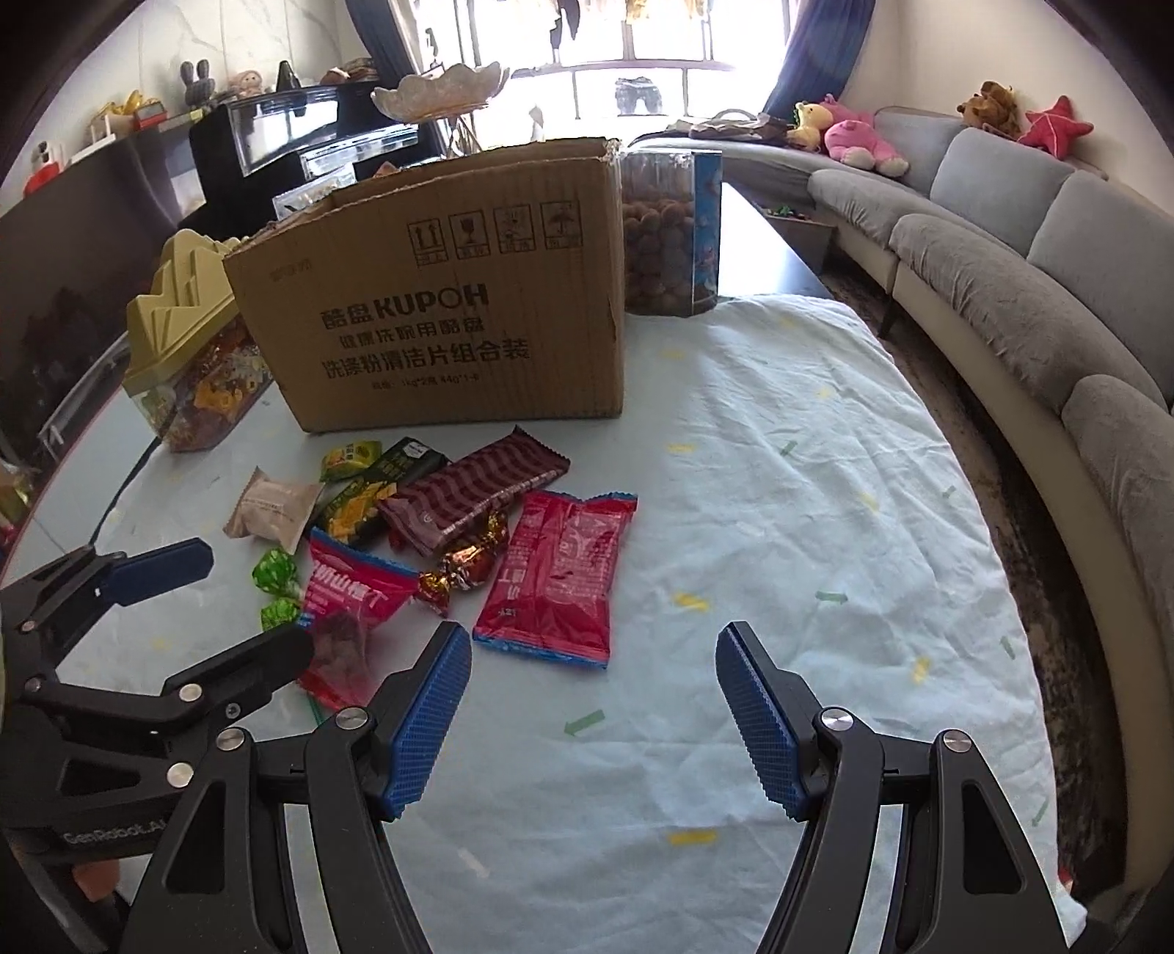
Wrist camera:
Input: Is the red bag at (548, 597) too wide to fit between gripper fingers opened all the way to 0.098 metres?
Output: no
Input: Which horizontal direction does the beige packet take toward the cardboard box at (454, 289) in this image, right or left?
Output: right
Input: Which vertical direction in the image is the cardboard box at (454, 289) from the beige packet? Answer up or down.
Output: up
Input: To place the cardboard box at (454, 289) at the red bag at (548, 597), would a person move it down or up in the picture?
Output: down
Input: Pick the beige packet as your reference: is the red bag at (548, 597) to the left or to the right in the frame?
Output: right
